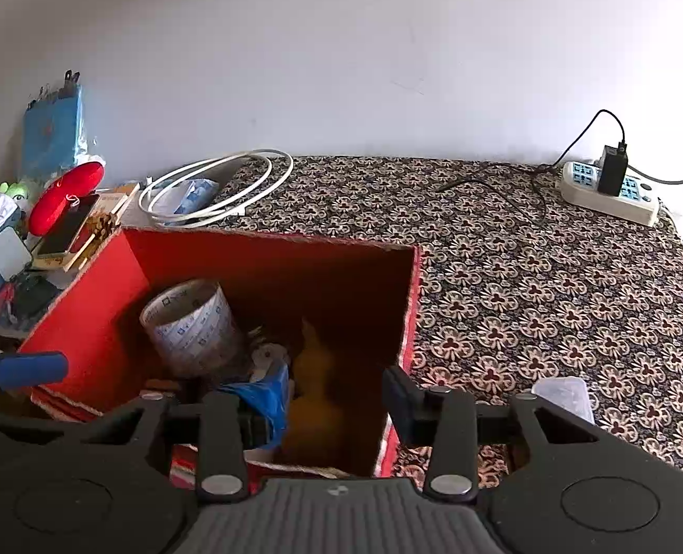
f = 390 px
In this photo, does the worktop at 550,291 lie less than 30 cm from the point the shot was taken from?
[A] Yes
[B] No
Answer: [B] No
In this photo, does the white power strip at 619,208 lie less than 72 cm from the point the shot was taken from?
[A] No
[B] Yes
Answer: [B] Yes
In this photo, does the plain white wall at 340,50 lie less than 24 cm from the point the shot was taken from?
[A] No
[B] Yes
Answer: [A] No
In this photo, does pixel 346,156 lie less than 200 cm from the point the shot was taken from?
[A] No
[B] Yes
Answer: [B] Yes
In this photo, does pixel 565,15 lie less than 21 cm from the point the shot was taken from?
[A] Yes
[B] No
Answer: [B] No
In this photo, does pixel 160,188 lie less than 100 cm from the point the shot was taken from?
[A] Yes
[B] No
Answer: [A] Yes
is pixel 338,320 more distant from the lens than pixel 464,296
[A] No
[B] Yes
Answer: [A] No
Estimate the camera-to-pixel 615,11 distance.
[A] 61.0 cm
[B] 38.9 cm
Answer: [B] 38.9 cm
